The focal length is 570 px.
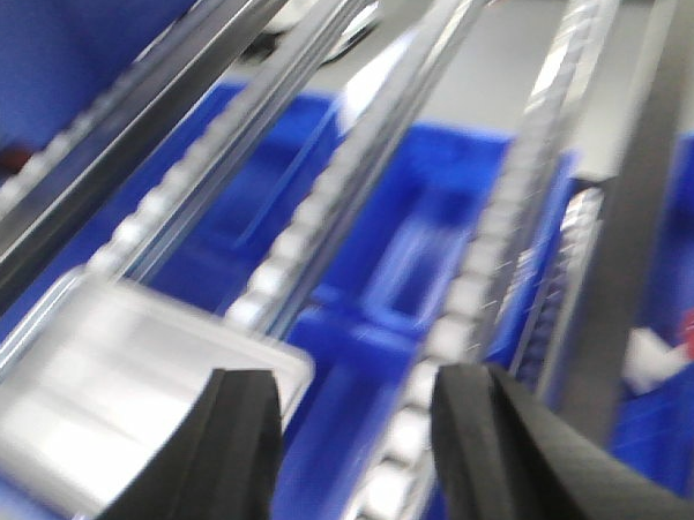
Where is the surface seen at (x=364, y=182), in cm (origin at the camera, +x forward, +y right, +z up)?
(53.0, 1.6, 7.3)

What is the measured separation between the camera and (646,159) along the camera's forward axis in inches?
17.91

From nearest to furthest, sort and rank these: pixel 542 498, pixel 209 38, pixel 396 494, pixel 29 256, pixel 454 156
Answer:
pixel 542 498 → pixel 396 494 → pixel 29 256 → pixel 209 38 → pixel 454 156

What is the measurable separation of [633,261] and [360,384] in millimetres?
559

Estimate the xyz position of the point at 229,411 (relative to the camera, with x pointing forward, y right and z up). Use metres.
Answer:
(0.099, -0.020, -0.026)

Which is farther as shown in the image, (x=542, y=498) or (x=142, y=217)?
(x=142, y=217)

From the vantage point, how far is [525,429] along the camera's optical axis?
0.090 meters

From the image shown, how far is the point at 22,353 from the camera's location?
455 mm

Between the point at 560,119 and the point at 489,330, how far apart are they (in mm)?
233

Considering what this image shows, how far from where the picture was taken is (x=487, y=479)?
0.282 ft

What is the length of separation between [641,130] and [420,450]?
32.8 cm

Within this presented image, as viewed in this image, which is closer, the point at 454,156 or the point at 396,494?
the point at 396,494

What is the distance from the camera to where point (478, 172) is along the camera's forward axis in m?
1.000

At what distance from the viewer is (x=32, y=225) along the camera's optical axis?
1.608ft

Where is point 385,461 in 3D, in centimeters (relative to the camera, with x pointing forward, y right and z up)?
(35.5, 2.4, -12.5)

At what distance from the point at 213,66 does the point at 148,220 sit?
8.76 inches

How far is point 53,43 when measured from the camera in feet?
1.753

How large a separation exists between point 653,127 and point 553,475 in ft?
1.585

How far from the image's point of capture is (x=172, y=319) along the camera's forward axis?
449 mm

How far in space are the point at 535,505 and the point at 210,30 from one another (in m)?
0.685

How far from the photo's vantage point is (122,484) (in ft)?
1.218

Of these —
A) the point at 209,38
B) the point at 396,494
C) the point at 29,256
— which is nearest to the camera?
the point at 396,494

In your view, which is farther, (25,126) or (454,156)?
(454,156)
